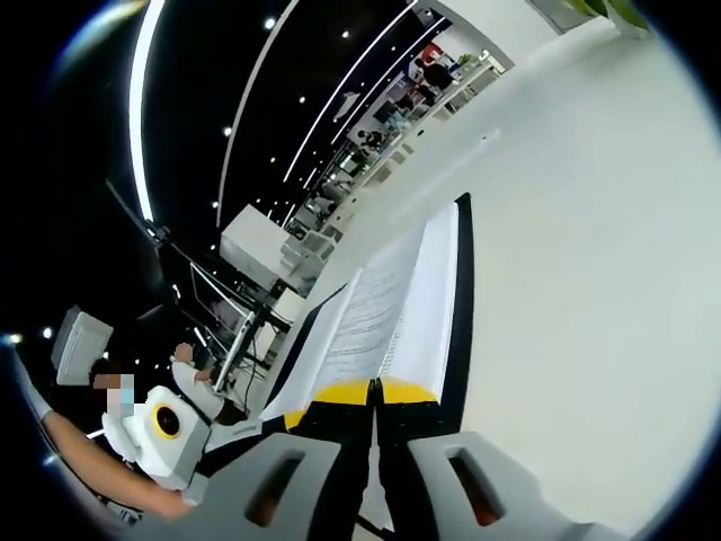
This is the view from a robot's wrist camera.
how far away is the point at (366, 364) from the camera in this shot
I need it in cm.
~19.5 cm
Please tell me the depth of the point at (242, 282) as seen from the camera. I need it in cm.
~491.7 cm
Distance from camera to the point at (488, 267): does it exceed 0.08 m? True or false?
True
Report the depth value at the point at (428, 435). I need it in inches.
~2.4 in
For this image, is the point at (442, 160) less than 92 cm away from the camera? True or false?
True
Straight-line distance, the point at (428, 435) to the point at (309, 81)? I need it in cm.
~474.6 cm
